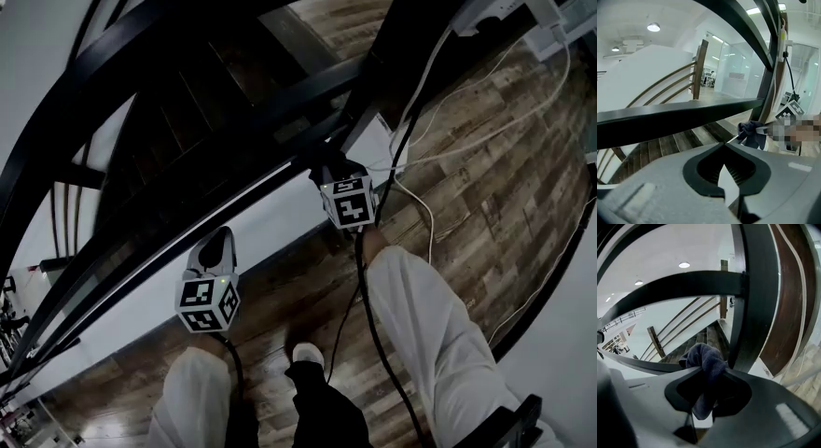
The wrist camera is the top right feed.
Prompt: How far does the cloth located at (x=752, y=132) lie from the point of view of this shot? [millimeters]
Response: 292mm

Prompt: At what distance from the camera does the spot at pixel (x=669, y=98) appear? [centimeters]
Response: 127.6cm

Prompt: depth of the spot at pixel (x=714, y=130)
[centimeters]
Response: 91.8cm

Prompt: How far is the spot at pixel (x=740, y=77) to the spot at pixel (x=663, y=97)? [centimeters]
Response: 255.4cm

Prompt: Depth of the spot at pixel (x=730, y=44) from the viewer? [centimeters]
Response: 239.4cm

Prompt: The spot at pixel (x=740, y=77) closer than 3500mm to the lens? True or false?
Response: True

